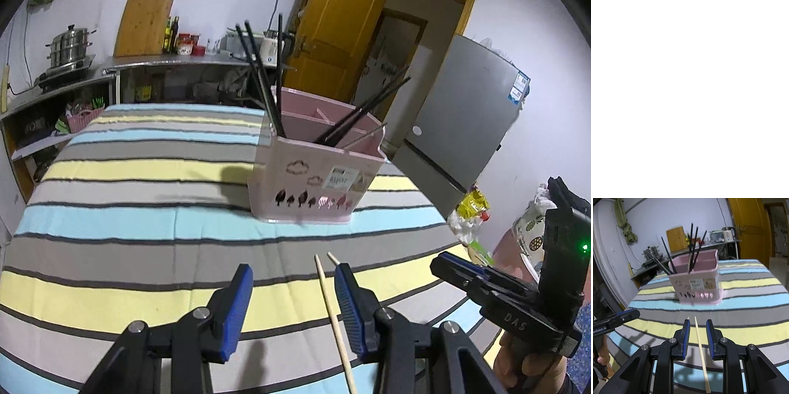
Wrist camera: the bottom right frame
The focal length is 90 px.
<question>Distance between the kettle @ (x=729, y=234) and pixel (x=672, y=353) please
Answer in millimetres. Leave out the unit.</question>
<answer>1465</answer>
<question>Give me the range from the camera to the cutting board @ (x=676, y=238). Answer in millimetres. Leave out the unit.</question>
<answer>1391</answer>
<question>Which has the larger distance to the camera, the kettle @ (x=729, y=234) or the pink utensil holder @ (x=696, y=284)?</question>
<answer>kettle</answer>
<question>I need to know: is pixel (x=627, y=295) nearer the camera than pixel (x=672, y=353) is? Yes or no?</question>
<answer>No</answer>
